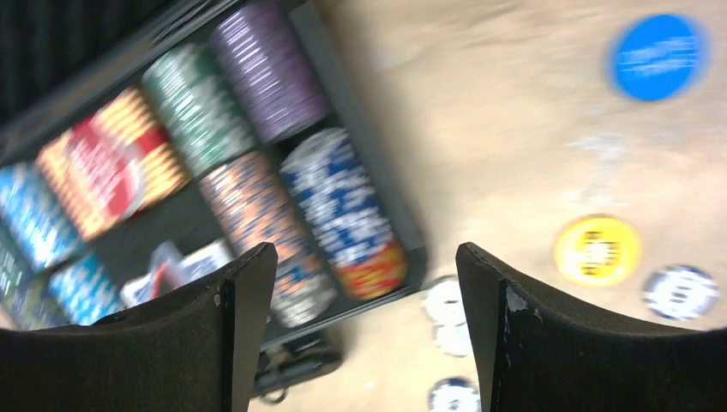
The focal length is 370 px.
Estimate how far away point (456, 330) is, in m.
0.290
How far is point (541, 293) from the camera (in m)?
0.092
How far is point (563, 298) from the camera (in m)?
0.091
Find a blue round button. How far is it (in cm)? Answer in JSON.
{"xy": [657, 63], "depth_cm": 22.5}
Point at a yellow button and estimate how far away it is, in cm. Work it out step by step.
Location: (599, 242)
Endpoints: (555, 251), (640, 251)
Span in the image = 640 - 555 = 85 px
True span ≈ 5.7 cm
Depth = focal length × true span / span in the image = 370 × 5.7 / 85 = 24.8 cm
